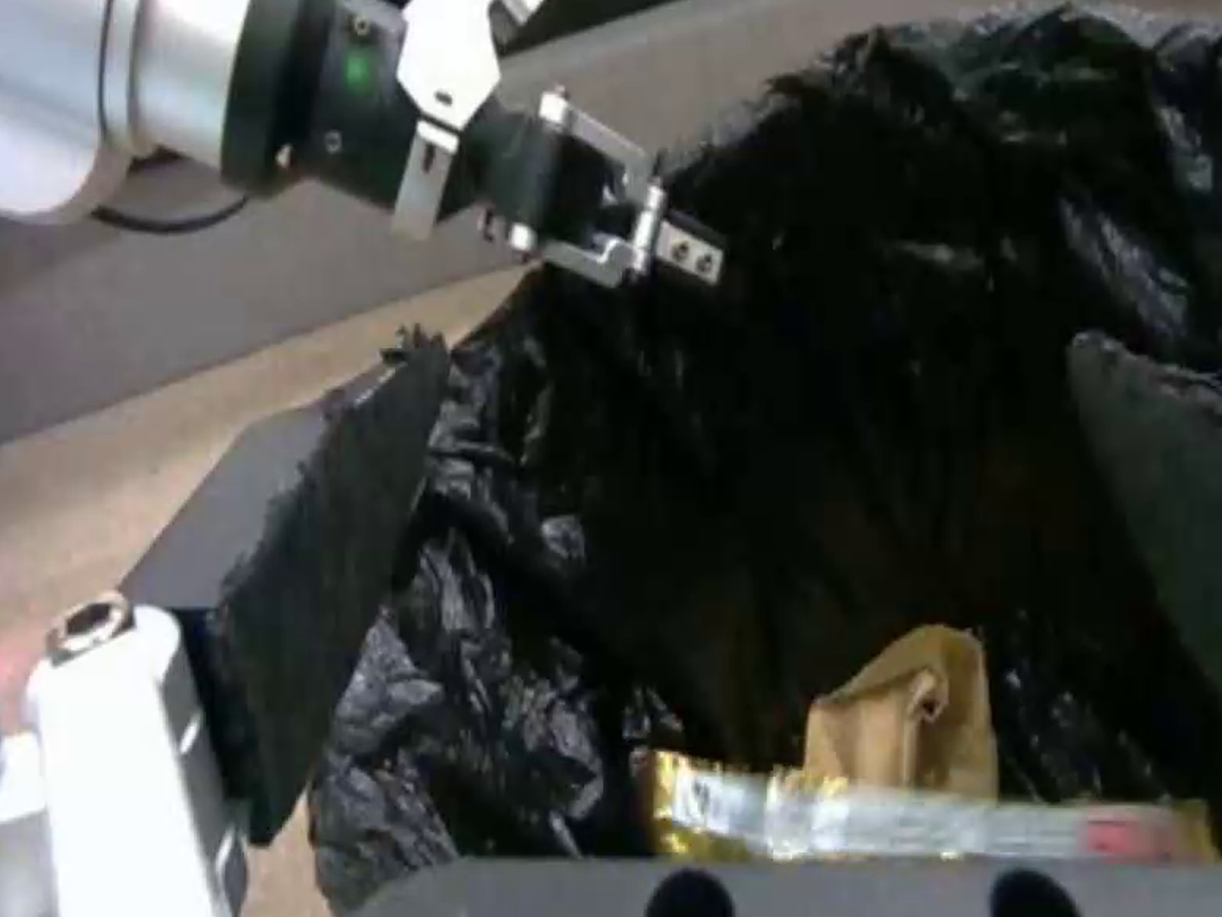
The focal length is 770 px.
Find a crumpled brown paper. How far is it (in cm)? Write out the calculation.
Pixel: (903, 714)
Edge pixels: (820, 696), (991, 716)
Apparent size = √((991 − 820)² + (716 − 696)²) = 172 px
Physical size ≈ 7.9 cm
Depth = focal length × physical size / apparent size = 770 × 7.9 / 172 = 35.4 cm
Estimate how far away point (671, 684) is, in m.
0.338
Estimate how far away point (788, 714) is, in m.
0.375
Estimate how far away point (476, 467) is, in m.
0.272
